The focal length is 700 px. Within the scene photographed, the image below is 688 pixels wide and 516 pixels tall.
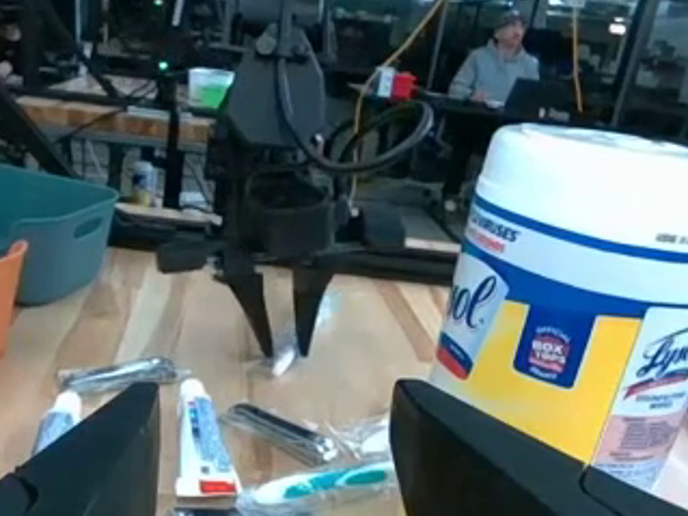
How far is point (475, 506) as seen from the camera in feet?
0.27

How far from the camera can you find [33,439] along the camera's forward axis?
375 mm

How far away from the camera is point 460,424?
9.0 cm

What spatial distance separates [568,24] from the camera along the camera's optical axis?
4.22 m

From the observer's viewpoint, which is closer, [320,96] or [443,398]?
[443,398]

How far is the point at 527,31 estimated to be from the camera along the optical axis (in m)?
4.20

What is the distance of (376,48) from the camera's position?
4071 mm

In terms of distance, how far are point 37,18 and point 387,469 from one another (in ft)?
6.14

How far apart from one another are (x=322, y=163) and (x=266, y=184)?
0.05 metres

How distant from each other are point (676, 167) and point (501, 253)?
6.5cm

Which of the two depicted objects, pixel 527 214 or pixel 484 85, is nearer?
pixel 527 214

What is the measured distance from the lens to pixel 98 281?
2.058 feet

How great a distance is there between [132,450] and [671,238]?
23.3cm

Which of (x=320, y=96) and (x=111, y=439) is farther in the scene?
(x=320, y=96)

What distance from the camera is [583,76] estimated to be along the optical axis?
427.5 cm

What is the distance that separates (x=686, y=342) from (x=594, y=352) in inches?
1.29

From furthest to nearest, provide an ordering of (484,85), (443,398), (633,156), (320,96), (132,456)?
(484,85)
(320,96)
(633,156)
(443,398)
(132,456)

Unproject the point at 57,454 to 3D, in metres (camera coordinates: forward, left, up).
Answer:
(0.073, 0.032, -0.022)

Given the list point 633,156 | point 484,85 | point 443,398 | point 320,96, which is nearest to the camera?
point 443,398

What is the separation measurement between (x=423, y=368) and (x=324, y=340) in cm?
8.5

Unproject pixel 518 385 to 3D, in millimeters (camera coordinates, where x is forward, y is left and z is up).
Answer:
(290, -68, -51)

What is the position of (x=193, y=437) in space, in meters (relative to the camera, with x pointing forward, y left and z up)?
(0.392, 0.088, -0.104)

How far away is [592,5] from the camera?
4.28m
